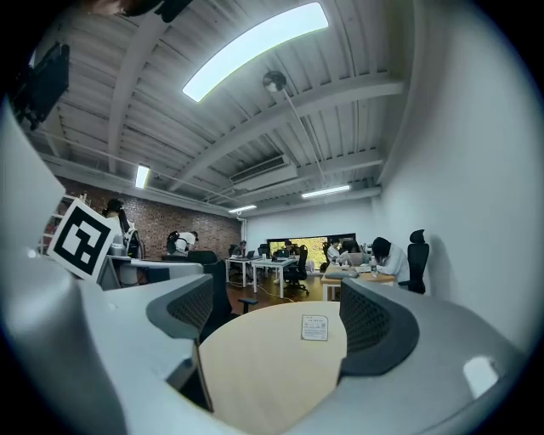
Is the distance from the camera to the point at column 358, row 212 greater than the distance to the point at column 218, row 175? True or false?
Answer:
true
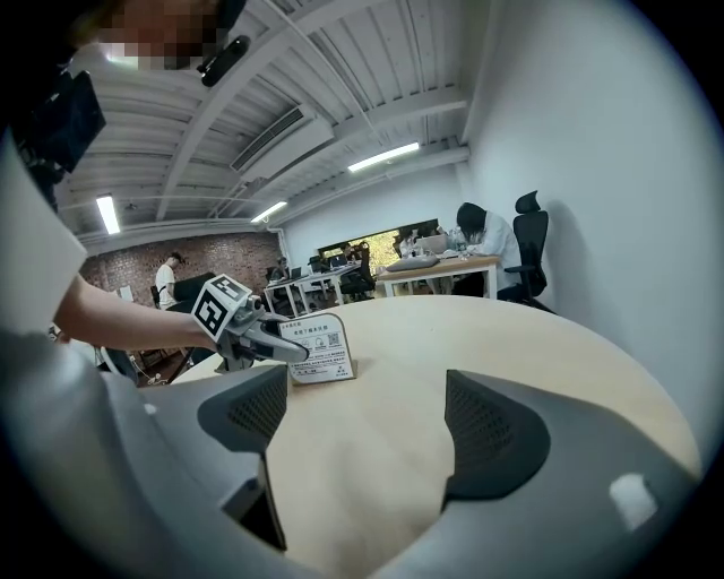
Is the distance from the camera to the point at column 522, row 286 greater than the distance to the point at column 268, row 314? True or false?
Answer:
true
